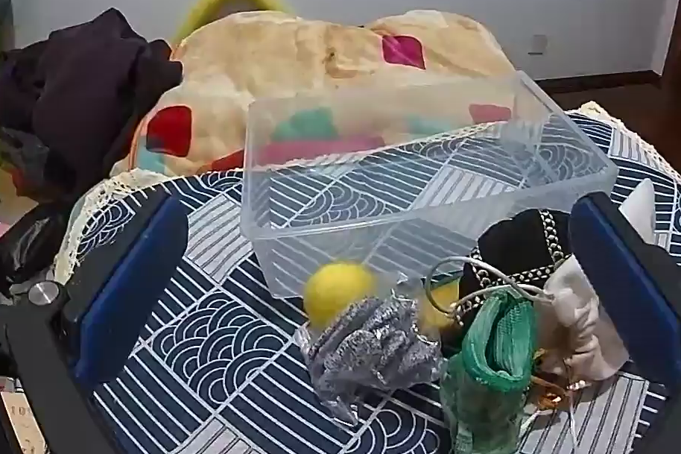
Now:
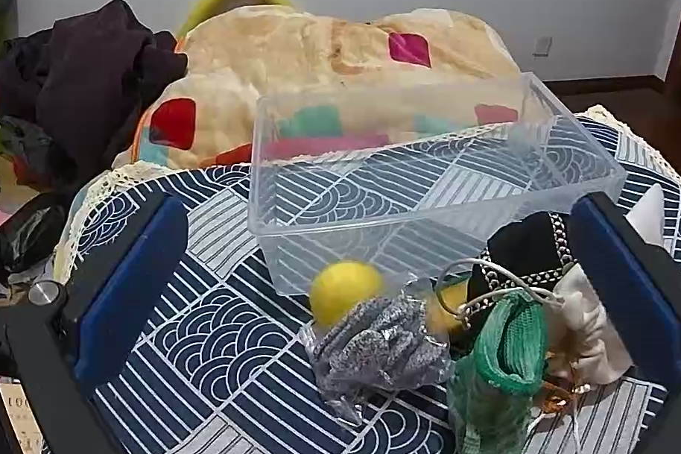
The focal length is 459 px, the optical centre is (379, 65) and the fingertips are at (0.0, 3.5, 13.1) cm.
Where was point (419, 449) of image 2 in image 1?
[415, 448]
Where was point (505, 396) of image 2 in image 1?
[495, 393]
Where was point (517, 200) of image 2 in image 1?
[510, 198]
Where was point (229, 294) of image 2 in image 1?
[225, 297]
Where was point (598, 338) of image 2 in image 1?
[591, 333]
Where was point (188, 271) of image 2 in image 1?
[184, 277]
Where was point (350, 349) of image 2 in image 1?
[343, 349]
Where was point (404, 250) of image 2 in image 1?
[397, 250]
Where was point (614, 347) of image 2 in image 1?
[608, 342]
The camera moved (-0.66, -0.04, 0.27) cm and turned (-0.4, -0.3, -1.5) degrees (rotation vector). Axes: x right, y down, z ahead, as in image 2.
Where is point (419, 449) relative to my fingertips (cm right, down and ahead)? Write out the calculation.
Match in image 1: (415, 448)
Lens distortion: too large to triangulate
Estimated depth ≈ 18.3 cm
Right of the camera ≈ 2.2 cm
Down from the camera ≈ 20.8 cm
From the fingertips = (right, down, depth) − fingertips = (2.2, 20.8, 18.3) − (0.0, 3.5, 13.1) = (2.2, 17.3, 5.2) cm
If I closed now, would that point be between the fingertips? no
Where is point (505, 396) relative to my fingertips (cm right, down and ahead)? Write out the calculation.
Match in image 1: (495, 393)
Lens distortion: too large to triangulate
Estimated depth ≈ 13.4 cm
Right of the camera ≈ 4.7 cm
Down from the camera ≈ 12.3 cm
From the fingertips = (right, down, depth) − fingertips = (4.7, 12.3, 13.4) − (0.0, 3.5, 13.1) = (4.7, 8.8, 0.3) cm
If I closed now, would that point be between the fingertips? no
